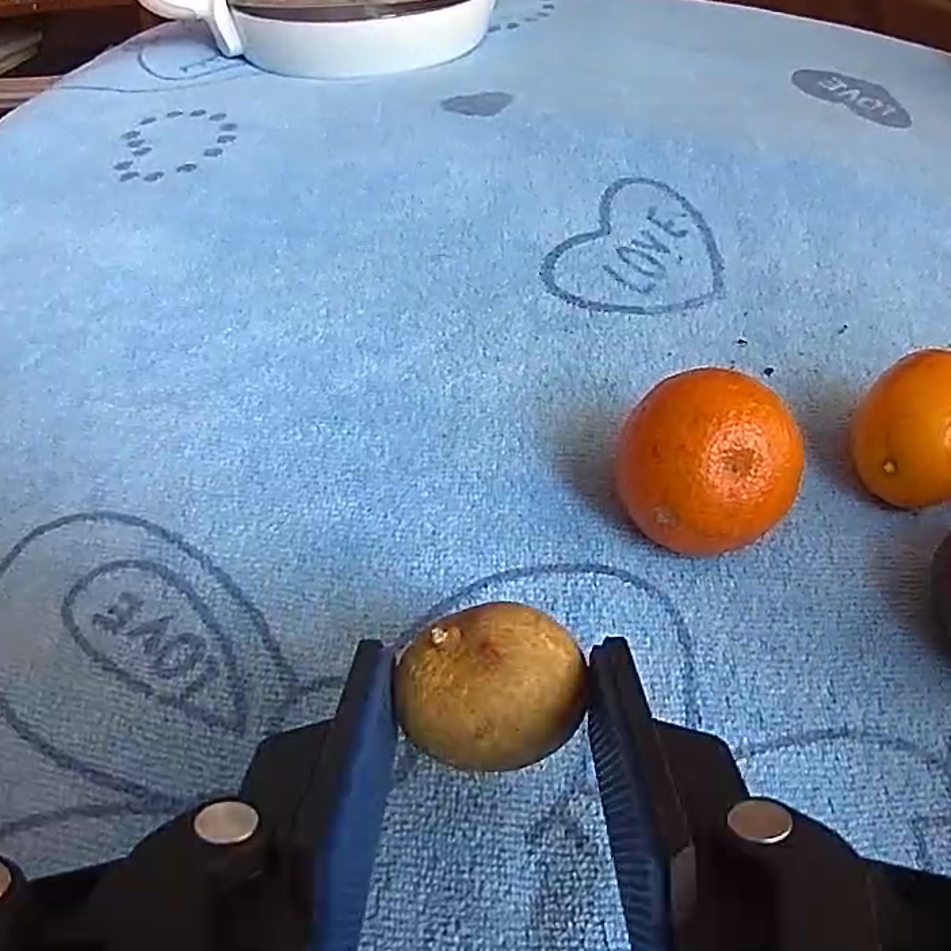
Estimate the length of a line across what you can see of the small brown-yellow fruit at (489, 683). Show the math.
True span ≈ 2.5 cm
Edges: (489, 602), (489, 772)
Span in the image = 772 − 602 = 170 px
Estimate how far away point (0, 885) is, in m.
0.062
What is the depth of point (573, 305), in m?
0.241
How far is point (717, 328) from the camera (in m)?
0.239
